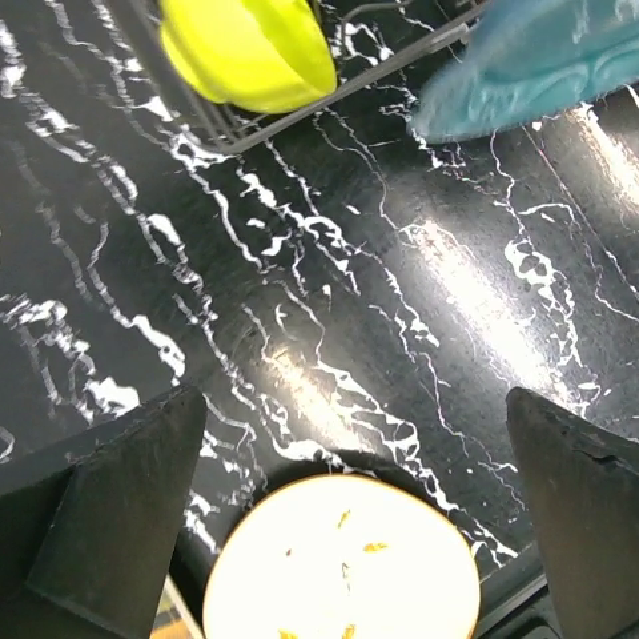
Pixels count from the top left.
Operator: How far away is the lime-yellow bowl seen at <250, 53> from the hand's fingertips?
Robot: Roughly 0.180 m
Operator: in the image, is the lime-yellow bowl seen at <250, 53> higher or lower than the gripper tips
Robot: Higher
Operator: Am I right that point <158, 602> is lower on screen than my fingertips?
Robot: Yes
